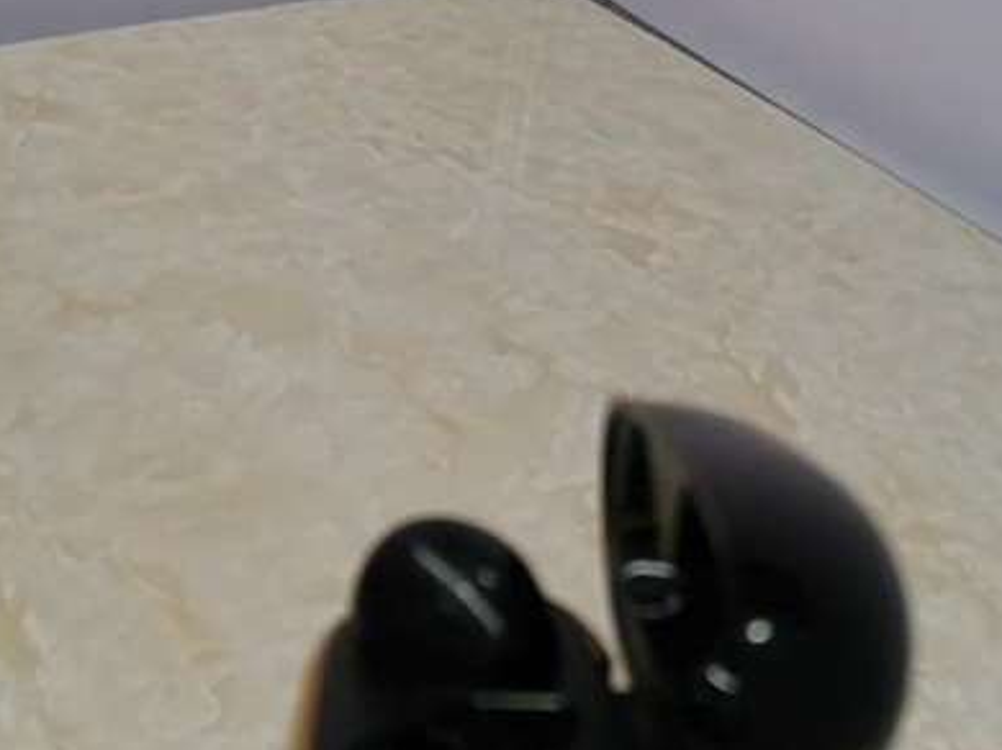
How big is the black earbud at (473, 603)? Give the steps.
True span ≈ 1.4 cm
Opposite edges: (355, 603), (548, 603)
Apparent span = 548 - 355 = 193 px
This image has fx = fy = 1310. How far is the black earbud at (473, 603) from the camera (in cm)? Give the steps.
Distance from the camera = focal length × true span / apparent span = 1310 × 1.4 / 193 = 9.5 cm
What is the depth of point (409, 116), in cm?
70.9
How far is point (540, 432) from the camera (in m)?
0.485
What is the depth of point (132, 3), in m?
0.828
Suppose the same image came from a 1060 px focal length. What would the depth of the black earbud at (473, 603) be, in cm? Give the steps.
Distance from the camera = focal length × true span / apparent span = 1060 × 1.4 / 193 = 7.7 cm
